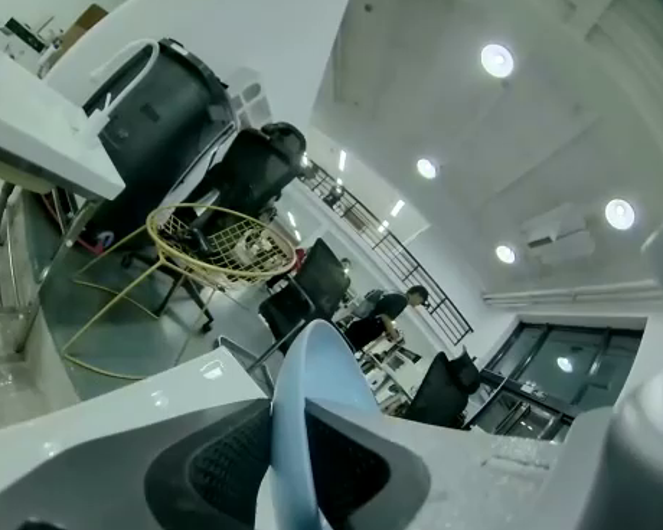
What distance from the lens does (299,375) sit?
3.80 inches

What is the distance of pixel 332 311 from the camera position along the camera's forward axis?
4.975 ft

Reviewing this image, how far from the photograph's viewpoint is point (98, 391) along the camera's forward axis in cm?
32.6

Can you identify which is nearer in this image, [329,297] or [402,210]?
[329,297]

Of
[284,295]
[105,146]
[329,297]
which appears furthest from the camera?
[329,297]

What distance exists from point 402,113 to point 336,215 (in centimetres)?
305.6

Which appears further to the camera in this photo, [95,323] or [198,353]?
[198,353]

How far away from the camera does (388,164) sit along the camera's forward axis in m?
6.15

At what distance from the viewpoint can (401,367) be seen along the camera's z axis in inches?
86.98

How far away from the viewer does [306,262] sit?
1.29m

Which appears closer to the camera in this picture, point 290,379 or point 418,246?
point 290,379

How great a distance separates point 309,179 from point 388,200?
2.35 meters

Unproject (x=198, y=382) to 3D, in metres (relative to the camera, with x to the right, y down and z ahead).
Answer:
(-0.180, 0.163, 0.238)

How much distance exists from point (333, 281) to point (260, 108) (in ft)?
7.43

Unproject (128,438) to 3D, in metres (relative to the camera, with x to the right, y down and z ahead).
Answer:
(-0.067, 0.060, 0.040)

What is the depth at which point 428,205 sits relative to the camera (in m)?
6.04

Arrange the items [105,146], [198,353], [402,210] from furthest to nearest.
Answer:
[402,210] > [198,353] > [105,146]

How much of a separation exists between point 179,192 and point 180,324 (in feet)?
2.51

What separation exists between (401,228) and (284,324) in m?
5.78

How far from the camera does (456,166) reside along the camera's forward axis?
4925mm

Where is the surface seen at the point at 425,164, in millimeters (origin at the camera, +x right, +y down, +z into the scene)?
(2194, -2275, 4855)

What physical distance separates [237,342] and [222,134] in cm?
139.1

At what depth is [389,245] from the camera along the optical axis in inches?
236.07
